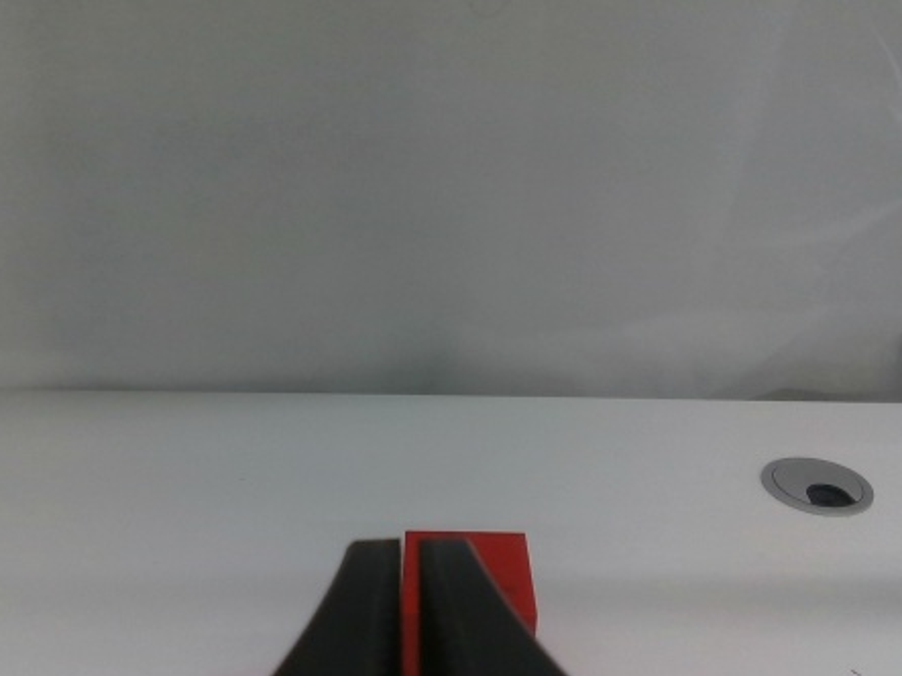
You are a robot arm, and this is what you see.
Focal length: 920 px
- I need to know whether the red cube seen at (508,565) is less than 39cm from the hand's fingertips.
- Yes.
